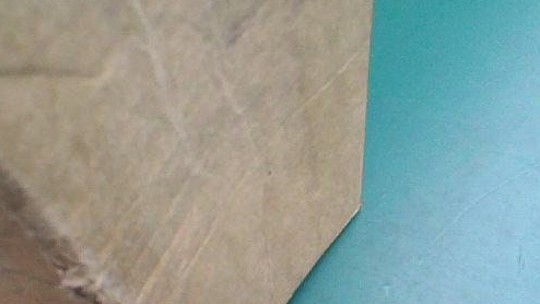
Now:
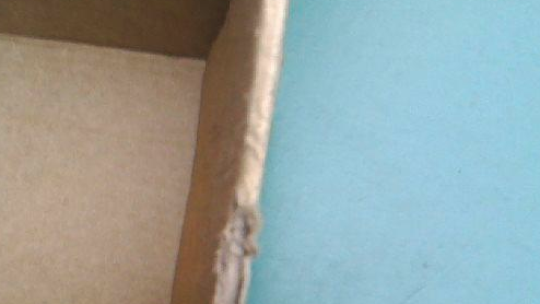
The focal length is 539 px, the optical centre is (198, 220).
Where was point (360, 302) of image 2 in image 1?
[485, 179]
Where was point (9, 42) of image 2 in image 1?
out of view
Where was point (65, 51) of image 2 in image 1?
out of view
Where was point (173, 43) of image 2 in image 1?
out of view
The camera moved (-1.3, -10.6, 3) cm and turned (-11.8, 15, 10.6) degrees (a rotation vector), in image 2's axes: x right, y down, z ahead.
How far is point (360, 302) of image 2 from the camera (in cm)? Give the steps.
Same point in image 1: (485, 179)
Lens distortion: small
With the camera's turn undone = (485, 179) rotated by (11.8, -15, -10.6) degrees = (310, 36)
Disparity in y = 36 - 302 = -266 px
Pixels from centre = 36 - 220 = -184 px
Depth = (focal length * move down - pixels from centre * move ahead) / disparity = (539 * (-10.6) - (-184) * 3) / (-266) = (-5713.4 - (-552)) / (-266) = -5161.4 / (-266) = 19.4 cm
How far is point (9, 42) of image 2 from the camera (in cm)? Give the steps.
Same point in image 1: out of view, so can't triangulate
Depth by eye ~ 18.7 cm
